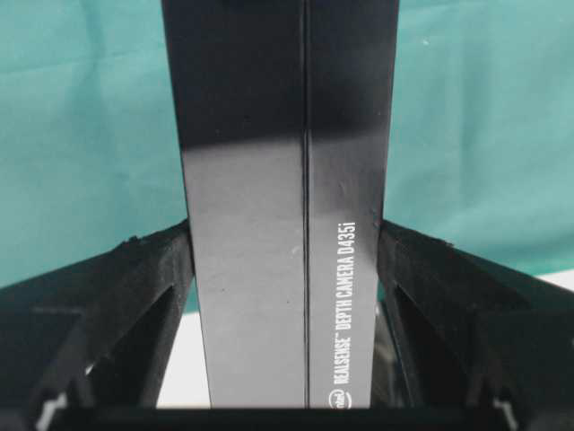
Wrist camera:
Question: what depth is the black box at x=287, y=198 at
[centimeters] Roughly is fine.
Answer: Roughly 15 centimeters.

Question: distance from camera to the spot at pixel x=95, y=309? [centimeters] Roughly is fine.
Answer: Its depth is about 10 centimeters.

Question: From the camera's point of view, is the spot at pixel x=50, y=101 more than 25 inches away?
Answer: no

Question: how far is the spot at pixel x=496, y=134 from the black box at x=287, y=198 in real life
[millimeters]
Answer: Roughly 345 millimeters.

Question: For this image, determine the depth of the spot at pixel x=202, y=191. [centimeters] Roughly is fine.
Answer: Its depth is about 14 centimeters.

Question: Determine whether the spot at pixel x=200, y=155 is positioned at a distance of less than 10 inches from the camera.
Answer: yes

